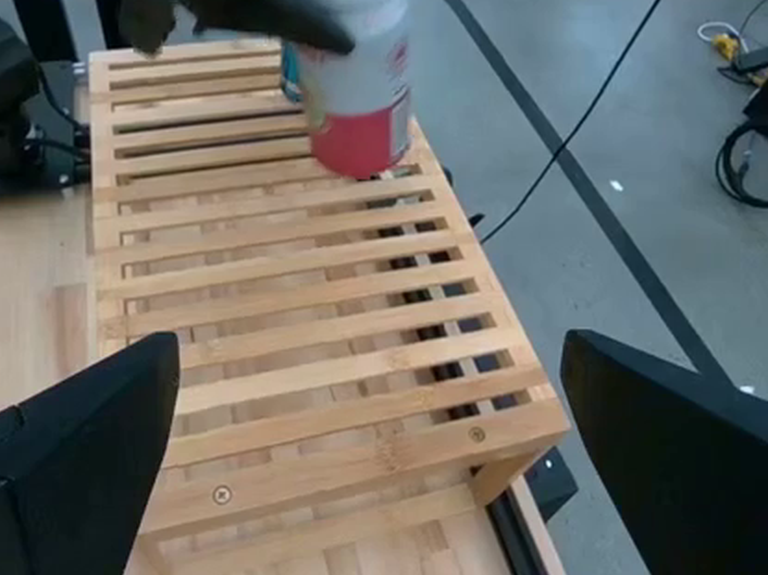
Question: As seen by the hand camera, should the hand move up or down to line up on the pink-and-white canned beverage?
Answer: up

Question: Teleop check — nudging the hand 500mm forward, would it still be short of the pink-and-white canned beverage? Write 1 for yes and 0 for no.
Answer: 0

